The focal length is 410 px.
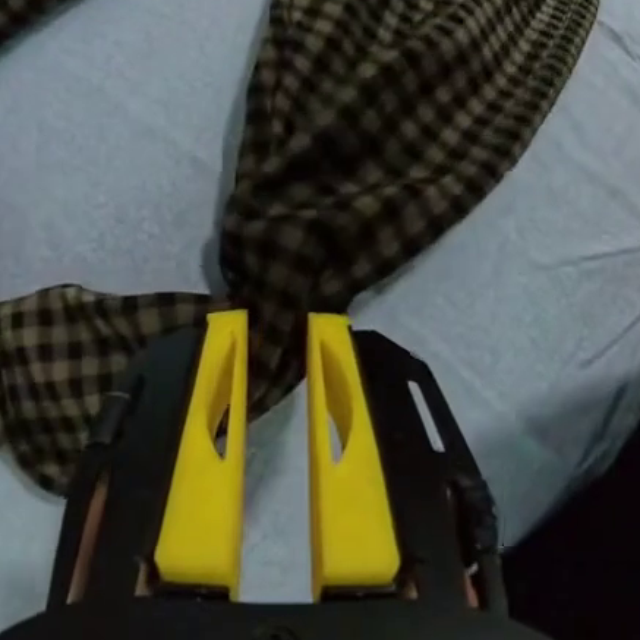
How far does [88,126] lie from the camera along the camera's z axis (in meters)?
0.197

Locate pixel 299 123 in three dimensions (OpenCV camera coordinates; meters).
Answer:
(-0.009, -0.100, 0.197)

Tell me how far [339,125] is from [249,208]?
0.205ft

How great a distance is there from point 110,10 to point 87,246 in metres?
0.165

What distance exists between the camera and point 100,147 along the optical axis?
0.198 metres

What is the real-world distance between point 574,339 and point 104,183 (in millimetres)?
287

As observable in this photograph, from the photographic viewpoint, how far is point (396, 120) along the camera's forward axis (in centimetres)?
20.7

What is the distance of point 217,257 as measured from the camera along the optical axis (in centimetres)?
20.1

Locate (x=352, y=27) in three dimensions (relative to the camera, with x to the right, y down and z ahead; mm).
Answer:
(23, -169, 206)

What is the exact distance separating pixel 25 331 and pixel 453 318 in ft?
0.750

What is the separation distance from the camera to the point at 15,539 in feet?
0.585

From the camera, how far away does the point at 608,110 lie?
24.7 centimetres

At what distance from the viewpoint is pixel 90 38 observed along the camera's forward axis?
0.199 meters

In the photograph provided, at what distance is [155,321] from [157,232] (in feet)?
0.158

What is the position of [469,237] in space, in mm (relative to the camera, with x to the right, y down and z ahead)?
(85, -46, 224)

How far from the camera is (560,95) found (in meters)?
0.240

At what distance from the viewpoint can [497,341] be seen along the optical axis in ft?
0.730

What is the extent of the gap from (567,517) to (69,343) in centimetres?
31.2
